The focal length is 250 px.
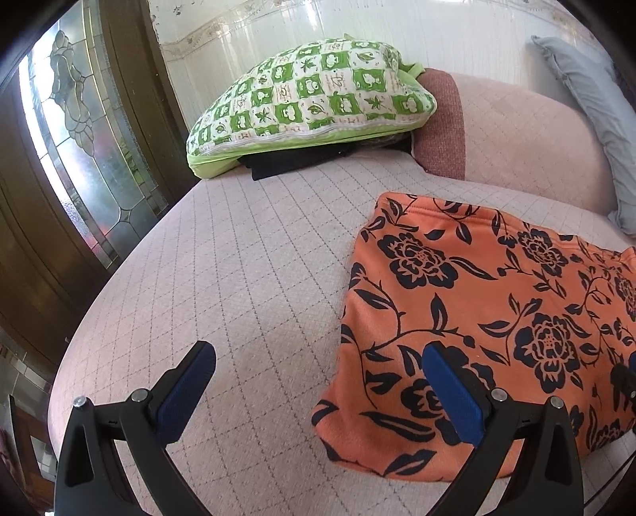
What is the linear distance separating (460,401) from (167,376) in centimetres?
11.0

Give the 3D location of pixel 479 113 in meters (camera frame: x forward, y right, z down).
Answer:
(0.313, 0.311, -0.305)

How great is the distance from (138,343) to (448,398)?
0.317m

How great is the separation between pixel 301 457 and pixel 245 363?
0.098 metres

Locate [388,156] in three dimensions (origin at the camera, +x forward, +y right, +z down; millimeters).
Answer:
(439, 147, -236)

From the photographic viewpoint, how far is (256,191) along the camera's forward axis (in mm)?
423

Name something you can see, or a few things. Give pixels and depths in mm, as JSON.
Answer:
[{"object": "pink quilted sofa seat", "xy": [247, 254], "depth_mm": 310}, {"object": "green patterned cushion", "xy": [314, 99], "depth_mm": 307}]

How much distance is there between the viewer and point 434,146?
15.40 inches

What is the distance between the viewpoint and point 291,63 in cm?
29.0

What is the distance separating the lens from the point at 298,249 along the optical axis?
299mm

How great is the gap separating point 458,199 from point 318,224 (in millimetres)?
229

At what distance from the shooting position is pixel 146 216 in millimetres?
715

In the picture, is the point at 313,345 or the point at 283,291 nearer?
the point at 313,345

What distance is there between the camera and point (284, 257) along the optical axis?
29.3 cm

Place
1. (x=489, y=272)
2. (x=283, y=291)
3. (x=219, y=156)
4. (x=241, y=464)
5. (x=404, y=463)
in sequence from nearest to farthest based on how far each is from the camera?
(x=404, y=463), (x=241, y=464), (x=489, y=272), (x=283, y=291), (x=219, y=156)

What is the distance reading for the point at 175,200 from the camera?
0.826 meters

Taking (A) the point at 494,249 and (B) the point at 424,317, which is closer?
(B) the point at 424,317

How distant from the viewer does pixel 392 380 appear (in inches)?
5.96
